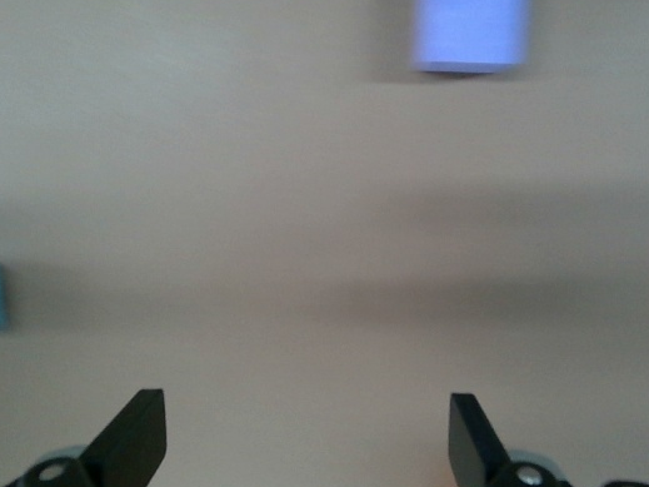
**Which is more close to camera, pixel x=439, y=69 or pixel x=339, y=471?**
pixel x=439, y=69

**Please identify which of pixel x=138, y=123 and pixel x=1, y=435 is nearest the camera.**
pixel x=138, y=123

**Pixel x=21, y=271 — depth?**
17.3 in

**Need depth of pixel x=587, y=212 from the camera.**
15.0 in

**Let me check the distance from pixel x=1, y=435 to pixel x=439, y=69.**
20.6 in

